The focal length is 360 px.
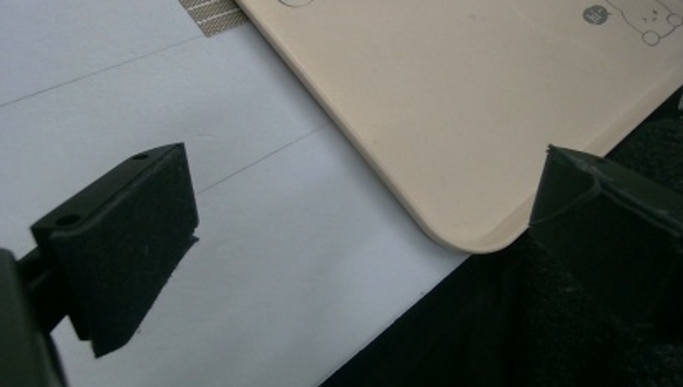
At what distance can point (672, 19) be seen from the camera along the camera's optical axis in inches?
12.76

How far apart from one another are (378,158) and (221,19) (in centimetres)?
13.6

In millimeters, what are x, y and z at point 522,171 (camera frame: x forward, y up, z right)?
(223, 13, 112)

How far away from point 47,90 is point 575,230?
0.237 m

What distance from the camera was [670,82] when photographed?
28.3 centimetres

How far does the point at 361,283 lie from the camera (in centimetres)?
17.7

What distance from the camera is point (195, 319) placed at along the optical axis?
0.156m

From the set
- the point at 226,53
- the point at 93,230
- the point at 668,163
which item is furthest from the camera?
the point at 668,163

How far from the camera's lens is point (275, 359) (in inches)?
6.12

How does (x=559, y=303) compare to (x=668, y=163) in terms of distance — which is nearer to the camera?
(x=559, y=303)

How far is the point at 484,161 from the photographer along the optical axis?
22.0 cm

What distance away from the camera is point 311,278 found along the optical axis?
0.569 feet

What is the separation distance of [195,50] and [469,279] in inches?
8.04

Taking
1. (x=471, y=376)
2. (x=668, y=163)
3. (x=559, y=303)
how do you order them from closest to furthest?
(x=471, y=376)
(x=559, y=303)
(x=668, y=163)

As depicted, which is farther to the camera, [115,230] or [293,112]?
[293,112]

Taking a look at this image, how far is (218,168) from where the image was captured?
187mm

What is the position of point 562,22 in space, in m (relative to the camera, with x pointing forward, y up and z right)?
(0.292, 0.140, 0.180)

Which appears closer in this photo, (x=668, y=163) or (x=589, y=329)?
(x=589, y=329)

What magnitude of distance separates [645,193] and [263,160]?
0.162 metres

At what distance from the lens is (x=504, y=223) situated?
0.203 meters

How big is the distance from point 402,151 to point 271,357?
5.07 inches

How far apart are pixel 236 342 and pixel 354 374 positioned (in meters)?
0.054

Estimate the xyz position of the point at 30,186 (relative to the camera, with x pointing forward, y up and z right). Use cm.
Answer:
(16.4, 0.3, -14.3)
